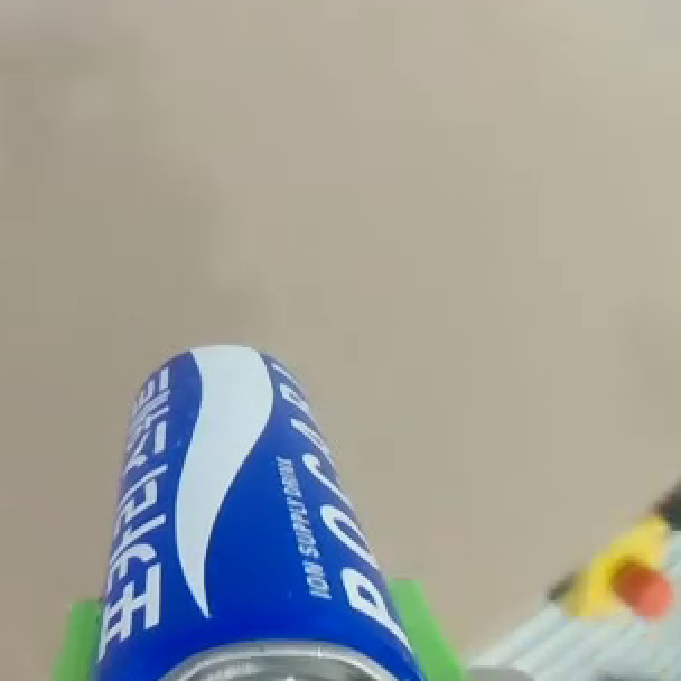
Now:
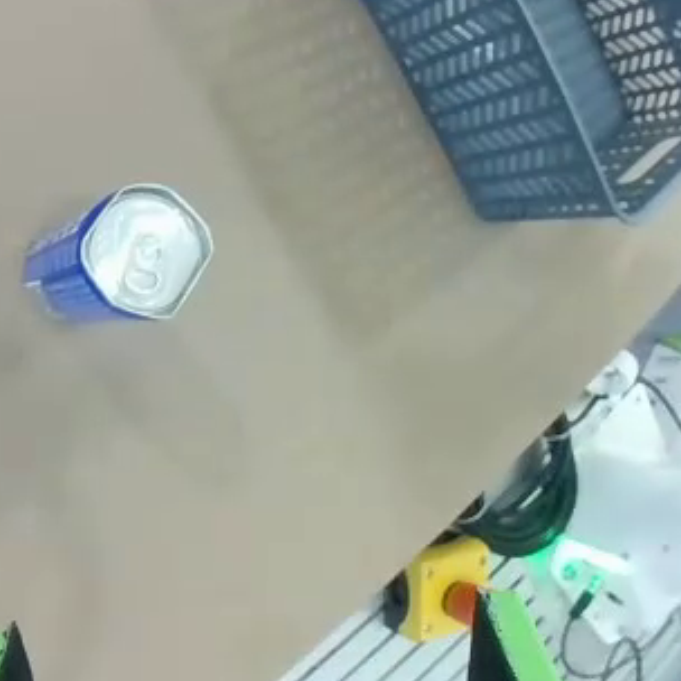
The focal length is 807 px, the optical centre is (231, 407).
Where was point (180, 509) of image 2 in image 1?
hidden
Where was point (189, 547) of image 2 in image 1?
hidden
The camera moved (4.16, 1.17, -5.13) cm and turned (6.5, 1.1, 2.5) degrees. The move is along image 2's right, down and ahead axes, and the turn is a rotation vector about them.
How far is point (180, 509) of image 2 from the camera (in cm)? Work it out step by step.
Same point in image 1: hidden, so can't triangulate
Depth ≈ 42.4 cm
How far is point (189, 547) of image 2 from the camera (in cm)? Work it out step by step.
Same point in image 1: hidden, so can't triangulate
Depth ≈ 42.8 cm
